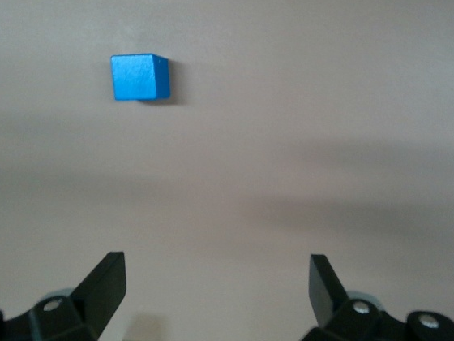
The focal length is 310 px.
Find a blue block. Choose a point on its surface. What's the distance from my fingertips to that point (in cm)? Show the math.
Where the fingertips would meet: at (220, 261), depth ~ 16.4 cm
Blue block: at (140, 75), depth ~ 33.5 cm
Forward = object depth - fingertip depth = 33.5 - 16.4 = 17.1 cm
Right of the fingertips ~ -9.7 cm
Down from the fingertips ~ -13.7 cm
Distance = sqrt(forward**2 + right**2 + down**2) = sqrt(17.1**2 + (-9.7)**2 + (-13.7)**2) = 24.0 cm
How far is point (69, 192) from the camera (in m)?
0.420
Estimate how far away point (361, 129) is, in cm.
37.4
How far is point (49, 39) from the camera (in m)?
0.384
